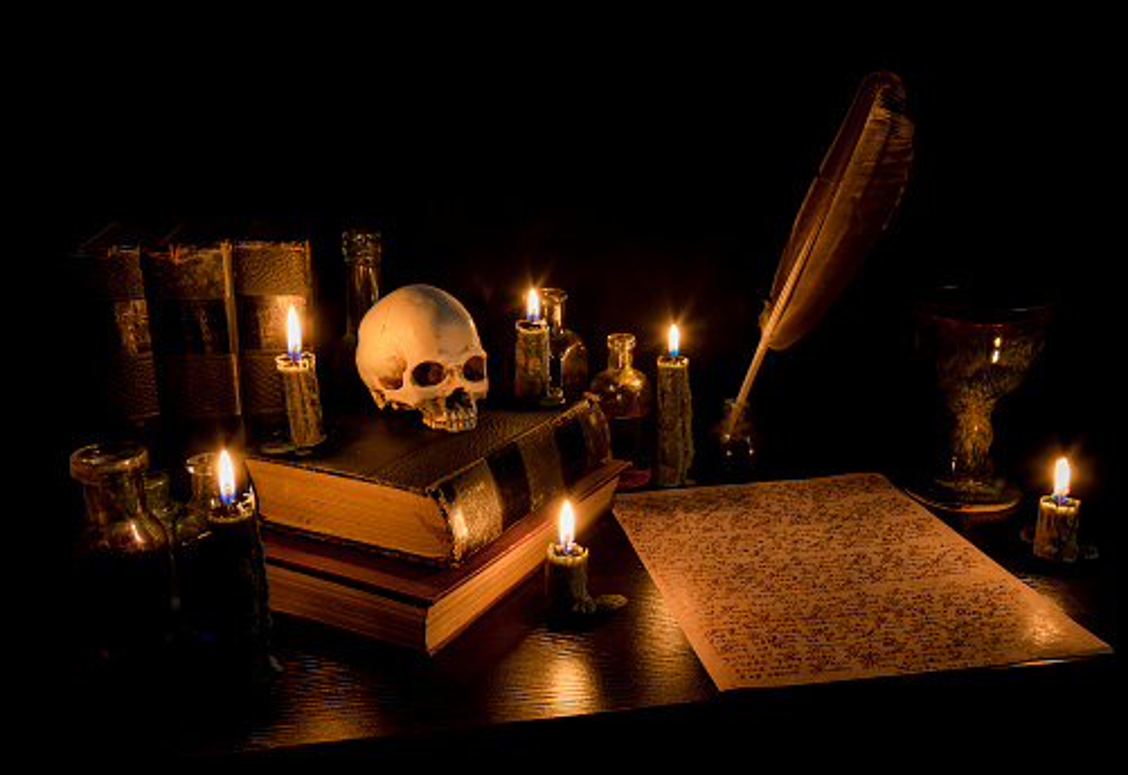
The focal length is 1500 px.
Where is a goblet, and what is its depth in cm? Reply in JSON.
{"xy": [973, 388], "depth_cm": 103.2}
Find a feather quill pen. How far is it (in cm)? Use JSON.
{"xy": [838, 217], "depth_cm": 99.3}
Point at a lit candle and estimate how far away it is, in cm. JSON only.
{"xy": [228, 580], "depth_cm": 78.7}
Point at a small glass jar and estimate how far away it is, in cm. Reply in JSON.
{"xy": [120, 555], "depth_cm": 81.6}
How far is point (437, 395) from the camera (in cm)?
94.9
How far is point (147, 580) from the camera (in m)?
0.823
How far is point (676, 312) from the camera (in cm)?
112.1
